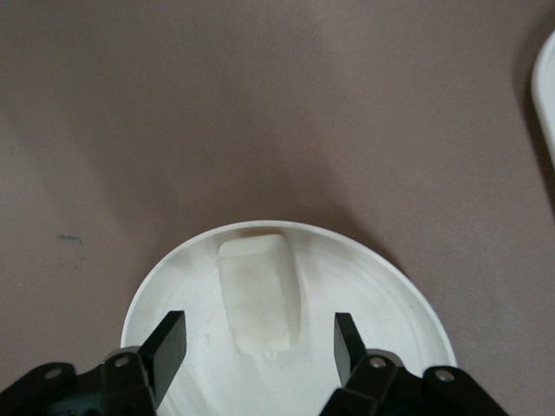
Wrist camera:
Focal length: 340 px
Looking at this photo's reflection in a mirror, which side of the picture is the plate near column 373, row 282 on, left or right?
left
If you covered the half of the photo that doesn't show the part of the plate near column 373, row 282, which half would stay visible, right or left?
right
